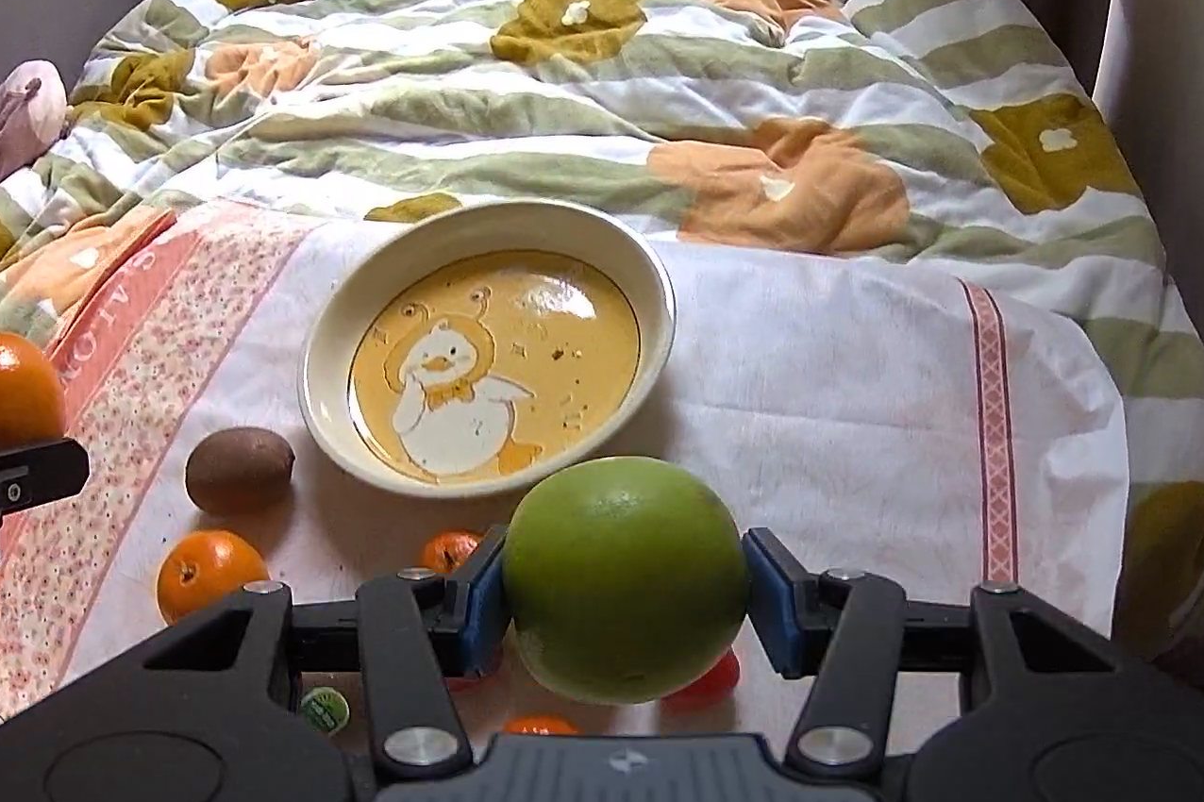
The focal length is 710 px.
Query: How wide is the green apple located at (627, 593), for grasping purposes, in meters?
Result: about 0.042 m
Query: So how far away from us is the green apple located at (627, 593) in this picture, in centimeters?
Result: about 11.0 cm
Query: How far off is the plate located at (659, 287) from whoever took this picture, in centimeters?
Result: about 35.2 cm
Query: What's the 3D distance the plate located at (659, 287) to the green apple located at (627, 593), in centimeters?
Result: about 25.5 cm
